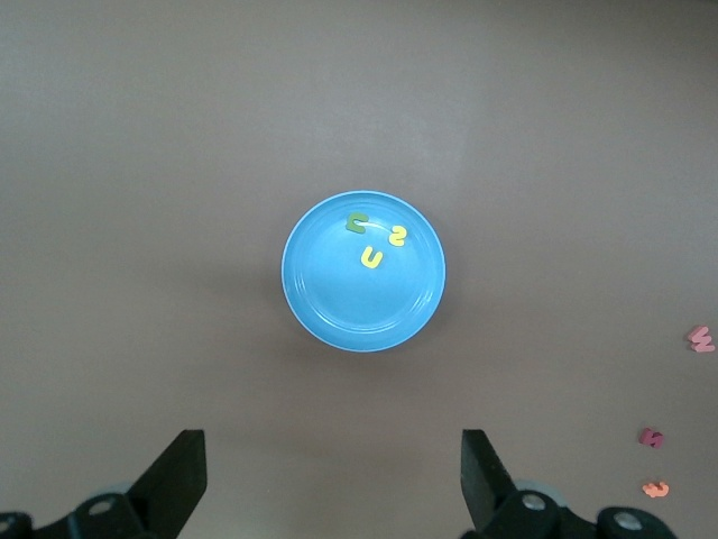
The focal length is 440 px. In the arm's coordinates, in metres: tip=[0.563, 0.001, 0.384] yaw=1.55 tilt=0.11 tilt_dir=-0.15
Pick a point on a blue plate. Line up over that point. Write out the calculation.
Blue plate: pixel (362, 261)
Spot straight below the gripper: (358, 264)
Offset right in the image ≈ 0.006 m
Offset up in the image ≈ 0.004 m
Image right, in the arm's axes = (cos(yaw), sin(yaw)) = (cos(1.55), sin(1.55)) = (0.021, 1.000)
Image up, in the arm's axes = (-sin(yaw), cos(yaw)) = (-1.000, 0.021)
Move = offset right * image right + offset up * image up = 0.006 * (0.021, 1.000) + 0.004 * (-1.000, 0.021) = (-0.004, 0.006) m
New position = tip + move = (0.563, 0.001) + (-0.004, 0.006) = (0.559, 0.007) m
Length of the move = sqrt((-0.004)^2 + 0.006^2) = 0.007 m
Lined up already (within 0.02 m)? 0.007 < 0.02, so yes
